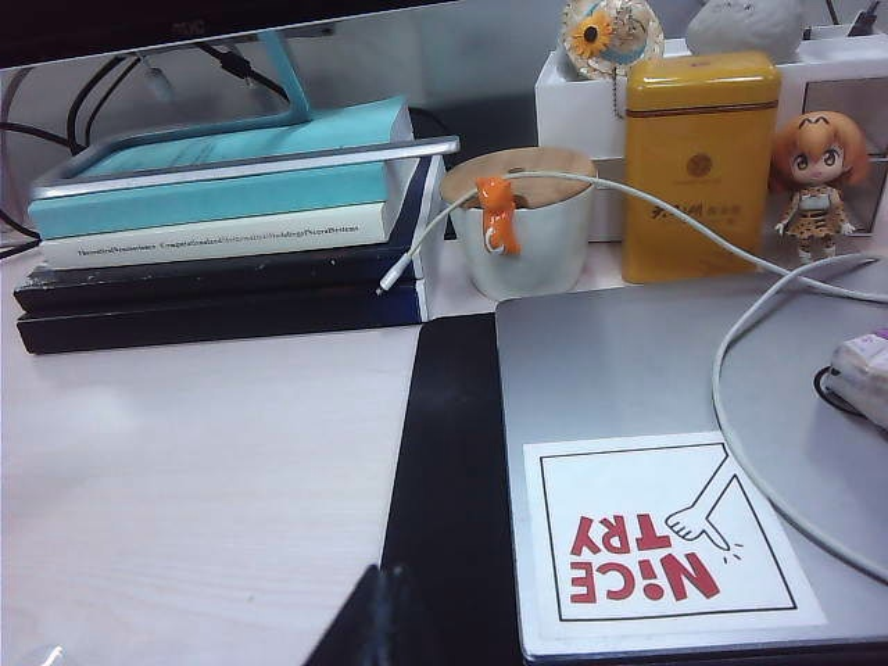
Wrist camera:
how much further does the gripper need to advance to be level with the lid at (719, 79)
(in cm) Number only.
31.7
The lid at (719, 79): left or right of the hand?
right
